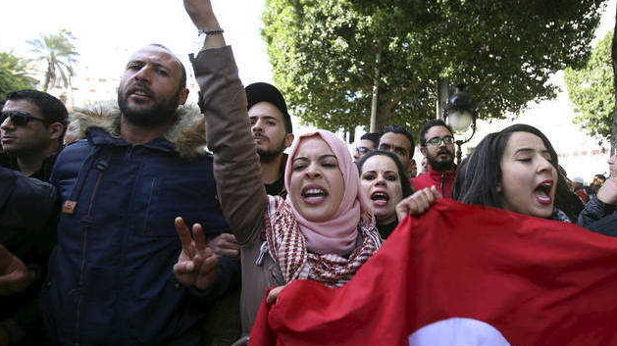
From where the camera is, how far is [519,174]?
6.17 ft

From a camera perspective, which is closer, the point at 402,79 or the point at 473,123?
the point at 473,123

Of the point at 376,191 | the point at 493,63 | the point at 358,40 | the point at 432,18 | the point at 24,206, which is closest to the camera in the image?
the point at 24,206

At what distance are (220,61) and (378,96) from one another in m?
17.8

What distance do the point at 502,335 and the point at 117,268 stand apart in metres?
1.66

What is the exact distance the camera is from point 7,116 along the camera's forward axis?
2812 millimetres

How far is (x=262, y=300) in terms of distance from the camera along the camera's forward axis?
1.76 m

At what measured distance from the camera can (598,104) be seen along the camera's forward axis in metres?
22.7

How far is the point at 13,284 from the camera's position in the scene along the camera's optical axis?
1.72m

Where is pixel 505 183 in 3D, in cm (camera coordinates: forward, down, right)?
(193, 6, 101)

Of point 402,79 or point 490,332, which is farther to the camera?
point 402,79

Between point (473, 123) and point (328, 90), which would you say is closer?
point (473, 123)

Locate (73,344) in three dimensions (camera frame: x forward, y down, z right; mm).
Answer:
(1781, 751, -1023)

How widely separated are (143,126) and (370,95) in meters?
18.0

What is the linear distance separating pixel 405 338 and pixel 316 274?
1.68 ft

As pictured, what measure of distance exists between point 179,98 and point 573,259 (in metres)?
2.08

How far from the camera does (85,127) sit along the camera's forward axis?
211 centimetres

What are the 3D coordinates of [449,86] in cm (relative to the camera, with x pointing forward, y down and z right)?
(1627, -369, 605)

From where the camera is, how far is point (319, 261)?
1.79 metres

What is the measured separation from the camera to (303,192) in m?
2.03

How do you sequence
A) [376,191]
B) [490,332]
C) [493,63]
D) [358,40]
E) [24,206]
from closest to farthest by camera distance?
[490,332] → [24,206] → [376,191] → [493,63] → [358,40]

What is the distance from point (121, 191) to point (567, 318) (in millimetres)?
2028

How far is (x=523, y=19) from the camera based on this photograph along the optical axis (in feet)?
27.1
